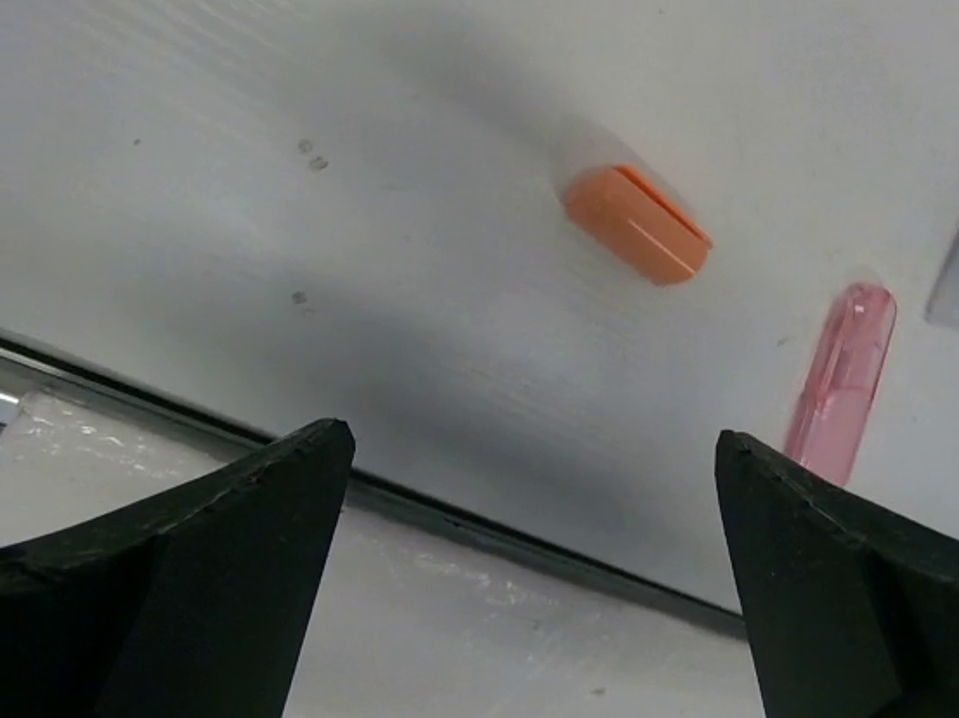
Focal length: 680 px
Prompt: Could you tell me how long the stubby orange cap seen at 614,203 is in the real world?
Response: 1.8 in

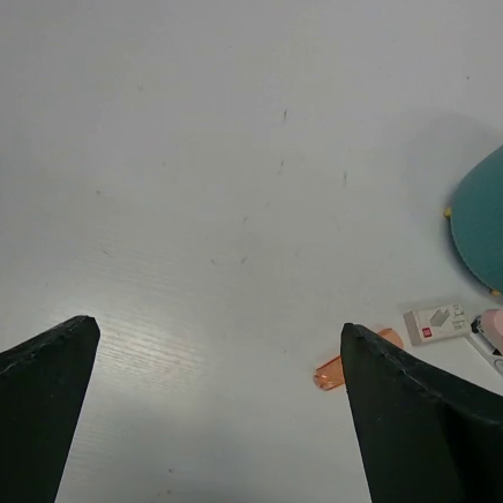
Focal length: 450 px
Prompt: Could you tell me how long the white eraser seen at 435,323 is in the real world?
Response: 2.1 in

